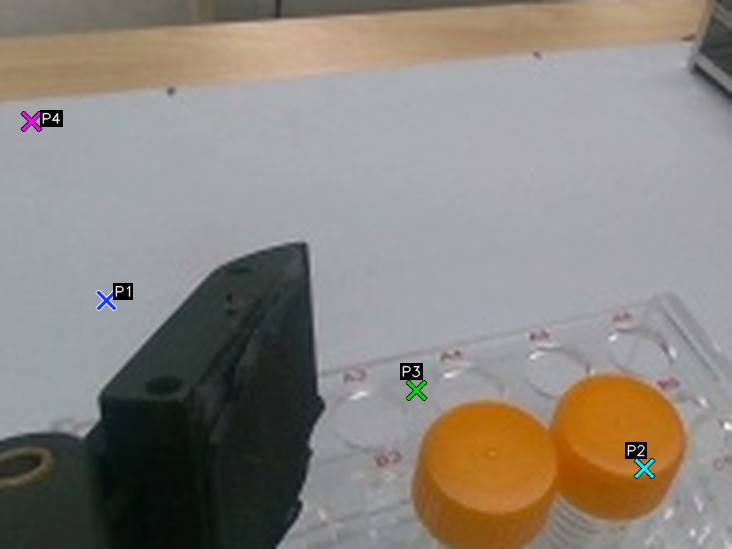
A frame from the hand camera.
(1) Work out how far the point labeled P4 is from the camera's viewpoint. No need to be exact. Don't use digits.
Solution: Three hundred eighty-three millimetres.
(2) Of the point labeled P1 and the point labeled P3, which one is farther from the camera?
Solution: The point labeled P1.
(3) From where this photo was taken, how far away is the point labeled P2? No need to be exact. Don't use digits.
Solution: One hundred fifteen millimetres.
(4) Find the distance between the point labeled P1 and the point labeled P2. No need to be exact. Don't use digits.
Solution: Two hundred thirty-two millimetres.
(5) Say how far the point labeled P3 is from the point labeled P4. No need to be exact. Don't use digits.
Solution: Two hundred sixty-six millimetres.
